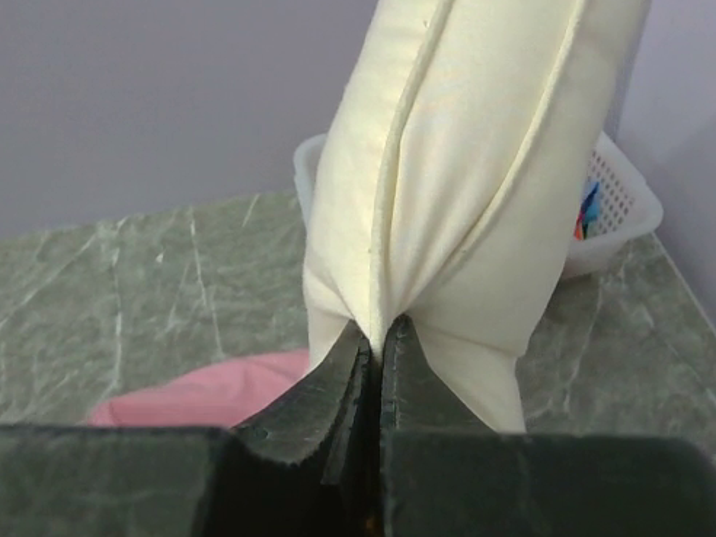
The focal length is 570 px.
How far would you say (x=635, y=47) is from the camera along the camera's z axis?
2.253 ft

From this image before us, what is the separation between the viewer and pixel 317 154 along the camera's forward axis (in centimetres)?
67.8

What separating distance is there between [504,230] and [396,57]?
2.01 inches

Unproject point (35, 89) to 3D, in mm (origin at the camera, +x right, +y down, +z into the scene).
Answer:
(-355, -198, 651)

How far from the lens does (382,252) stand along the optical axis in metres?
0.132

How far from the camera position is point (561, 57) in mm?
138

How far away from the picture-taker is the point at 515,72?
136 mm

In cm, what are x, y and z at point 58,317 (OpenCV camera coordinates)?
(-34.8, 5.8, 69.1)

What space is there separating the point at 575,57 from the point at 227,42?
0.564 meters

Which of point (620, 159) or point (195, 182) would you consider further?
point (195, 182)

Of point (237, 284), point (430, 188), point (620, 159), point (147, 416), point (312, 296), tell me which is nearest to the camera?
point (430, 188)

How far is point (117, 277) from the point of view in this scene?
72.2cm

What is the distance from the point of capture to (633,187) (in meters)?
0.581

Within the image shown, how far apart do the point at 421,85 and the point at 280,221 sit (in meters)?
0.625

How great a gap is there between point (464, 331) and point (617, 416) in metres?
0.456

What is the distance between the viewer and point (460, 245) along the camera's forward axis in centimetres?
13.9

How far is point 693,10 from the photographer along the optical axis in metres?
0.563

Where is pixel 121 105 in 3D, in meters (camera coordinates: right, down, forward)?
(-0.272, -0.188, 0.675)

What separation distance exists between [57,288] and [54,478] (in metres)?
0.771

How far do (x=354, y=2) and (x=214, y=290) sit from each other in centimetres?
36.2

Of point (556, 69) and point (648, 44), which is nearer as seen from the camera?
point (556, 69)

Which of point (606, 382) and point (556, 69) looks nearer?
point (556, 69)

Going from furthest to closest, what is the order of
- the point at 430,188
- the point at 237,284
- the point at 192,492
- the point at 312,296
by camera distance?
the point at 237,284 → the point at 312,296 → the point at 430,188 → the point at 192,492
